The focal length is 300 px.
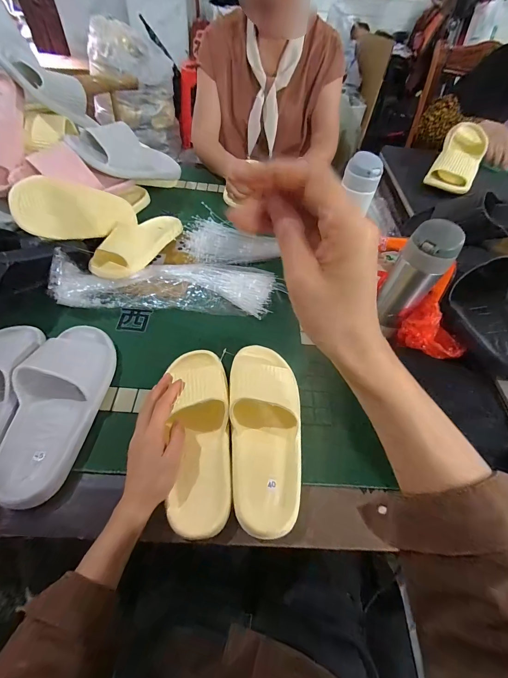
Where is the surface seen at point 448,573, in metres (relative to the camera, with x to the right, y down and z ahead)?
(0.129, 0.156, 0.198)

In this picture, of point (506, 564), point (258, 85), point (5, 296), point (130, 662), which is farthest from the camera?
point (258, 85)

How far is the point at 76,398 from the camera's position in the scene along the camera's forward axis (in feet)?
1.38

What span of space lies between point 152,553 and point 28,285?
1.623 feet

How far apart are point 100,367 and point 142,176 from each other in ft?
1.76

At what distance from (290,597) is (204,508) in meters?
0.23

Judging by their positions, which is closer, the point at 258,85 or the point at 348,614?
the point at 348,614

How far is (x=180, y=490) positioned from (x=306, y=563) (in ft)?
0.84

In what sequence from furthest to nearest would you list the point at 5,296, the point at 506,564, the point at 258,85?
1. the point at 258,85
2. the point at 5,296
3. the point at 506,564

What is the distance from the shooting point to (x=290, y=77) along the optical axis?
87.9cm

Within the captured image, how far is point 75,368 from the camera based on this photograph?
44.0cm

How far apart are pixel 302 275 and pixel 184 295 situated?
430 millimetres

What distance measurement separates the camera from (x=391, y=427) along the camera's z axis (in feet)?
0.67

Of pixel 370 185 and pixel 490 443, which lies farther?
pixel 370 185

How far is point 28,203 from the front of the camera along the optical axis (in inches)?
19.84

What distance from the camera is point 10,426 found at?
394 mm

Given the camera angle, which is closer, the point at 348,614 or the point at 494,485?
the point at 494,485

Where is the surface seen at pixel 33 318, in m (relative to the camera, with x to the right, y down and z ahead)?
(-0.404, -0.037, 0.546)

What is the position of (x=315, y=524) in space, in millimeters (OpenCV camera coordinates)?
(78, 233, 376)

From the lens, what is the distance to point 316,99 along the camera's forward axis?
91.3 cm

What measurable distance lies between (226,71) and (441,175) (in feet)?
2.23

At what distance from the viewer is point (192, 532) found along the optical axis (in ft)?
1.11

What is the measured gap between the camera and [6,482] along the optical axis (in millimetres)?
356
